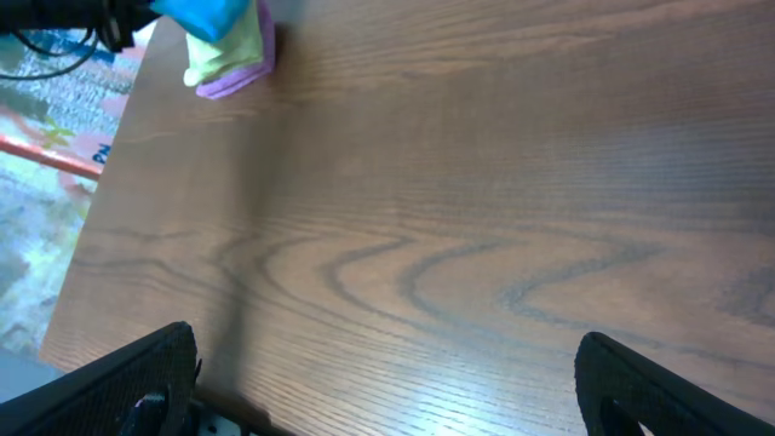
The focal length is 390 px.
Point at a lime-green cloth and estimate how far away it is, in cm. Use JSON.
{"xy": [216, 58], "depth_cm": 55.2}
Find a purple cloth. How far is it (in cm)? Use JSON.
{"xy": [219, 89], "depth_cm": 61.8}
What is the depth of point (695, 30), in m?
0.291
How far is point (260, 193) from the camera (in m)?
0.518
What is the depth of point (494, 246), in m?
0.328
